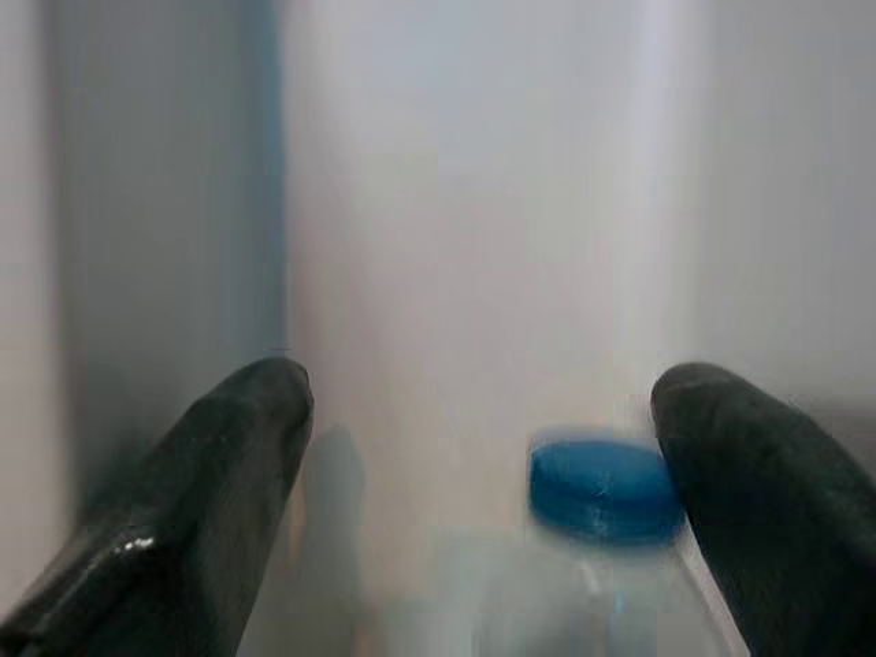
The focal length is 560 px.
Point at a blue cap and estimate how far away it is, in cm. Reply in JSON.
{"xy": [602, 485], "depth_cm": 8.9}
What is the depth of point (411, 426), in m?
0.124
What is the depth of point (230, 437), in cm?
6.8
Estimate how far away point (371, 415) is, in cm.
12.3
